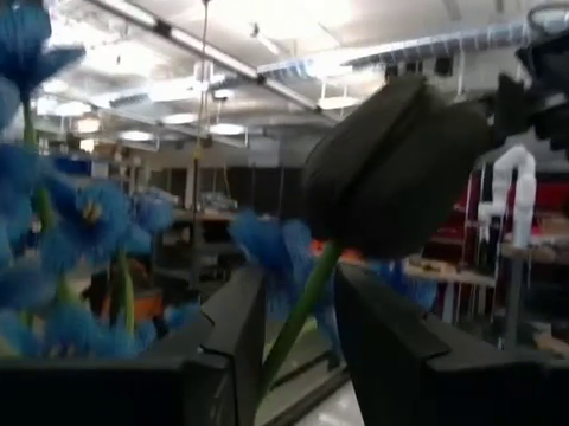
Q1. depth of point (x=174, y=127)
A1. Somewhere near 517.6 cm.

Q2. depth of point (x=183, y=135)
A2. Somewhere near 519.4 cm.

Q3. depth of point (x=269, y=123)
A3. Somewhere near 521.8 cm.

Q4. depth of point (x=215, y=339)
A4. Somewhere near 6.3 cm.

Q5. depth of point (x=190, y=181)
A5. Somewhere near 493.0 cm.

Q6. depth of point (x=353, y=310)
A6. Somewhere near 9.1 cm.

